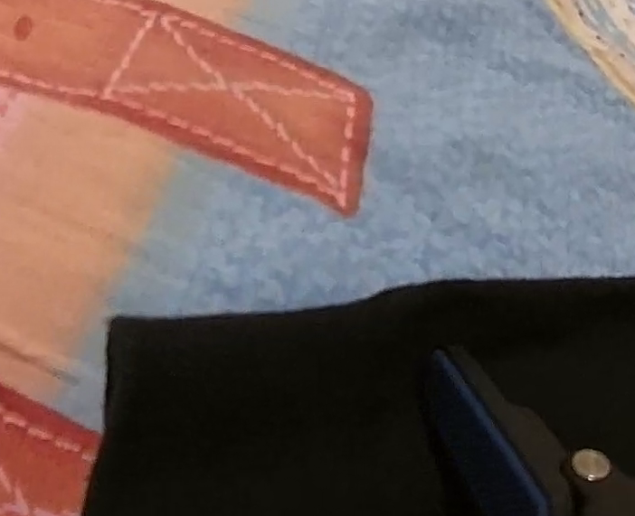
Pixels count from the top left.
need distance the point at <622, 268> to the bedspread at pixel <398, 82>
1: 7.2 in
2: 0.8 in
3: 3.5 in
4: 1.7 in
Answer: 3: 3.5 in
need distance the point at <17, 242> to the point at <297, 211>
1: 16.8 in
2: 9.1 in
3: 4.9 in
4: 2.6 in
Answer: 4: 2.6 in
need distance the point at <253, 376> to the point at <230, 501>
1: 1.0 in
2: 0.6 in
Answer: 1: 1.0 in
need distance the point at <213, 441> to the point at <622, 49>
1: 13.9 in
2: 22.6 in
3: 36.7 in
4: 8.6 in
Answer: 4: 8.6 in
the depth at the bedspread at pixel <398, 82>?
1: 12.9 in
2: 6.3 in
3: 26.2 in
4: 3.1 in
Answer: 2: 6.3 in
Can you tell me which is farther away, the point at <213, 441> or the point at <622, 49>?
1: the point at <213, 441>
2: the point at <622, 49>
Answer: 2: the point at <622, 49>
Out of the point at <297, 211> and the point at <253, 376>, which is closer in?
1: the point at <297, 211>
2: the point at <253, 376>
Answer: 2: the point at <253, 376>
